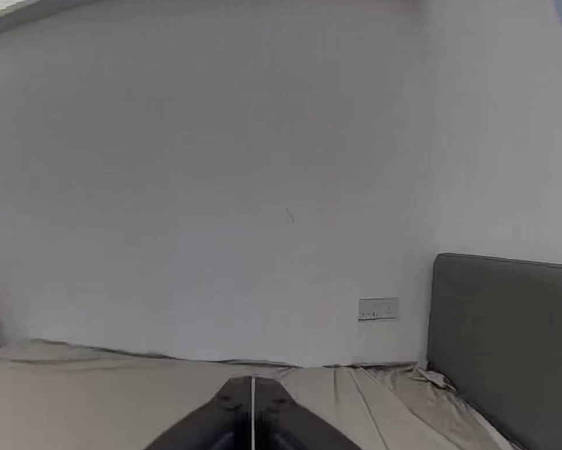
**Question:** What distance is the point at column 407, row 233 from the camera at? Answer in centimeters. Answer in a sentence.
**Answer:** The point at column 407, row 233 is at a depth of 137.9 cm.

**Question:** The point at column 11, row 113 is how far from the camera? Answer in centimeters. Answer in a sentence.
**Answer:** Looking through the camera, the point at column 11, row 113 is about 132.5 cm away.

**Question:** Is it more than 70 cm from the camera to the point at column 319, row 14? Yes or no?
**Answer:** yes

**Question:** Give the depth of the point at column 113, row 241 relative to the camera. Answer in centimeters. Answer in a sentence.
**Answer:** From where the picture was taken, the point at column 113, row 241 is about 133.4 cm away.

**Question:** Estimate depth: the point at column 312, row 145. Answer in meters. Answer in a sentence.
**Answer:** Along the camera's viewing axis, the point at column 312, row 145 is 1.375 m out.

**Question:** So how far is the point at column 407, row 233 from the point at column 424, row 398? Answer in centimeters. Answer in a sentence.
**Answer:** As the crow flies, the point at column 407, row 233 to the point at column 424, row 398 is 68.6 cm.

